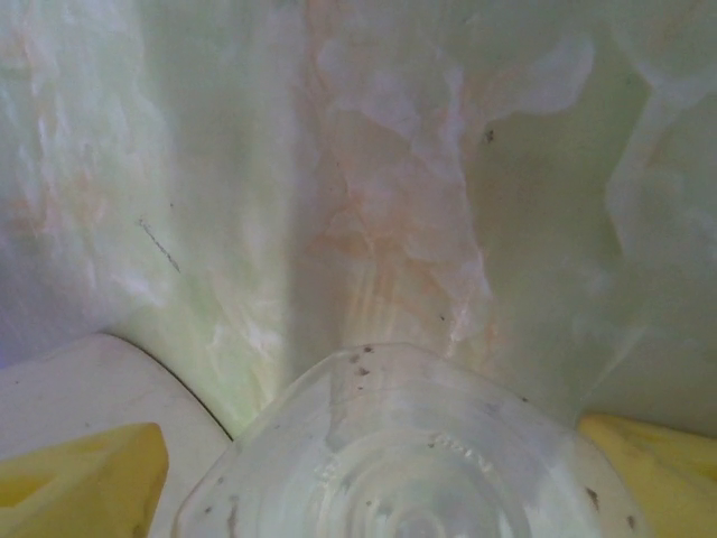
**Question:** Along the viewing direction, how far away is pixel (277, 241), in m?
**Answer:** 0.125

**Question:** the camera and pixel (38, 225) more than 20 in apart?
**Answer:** Nope

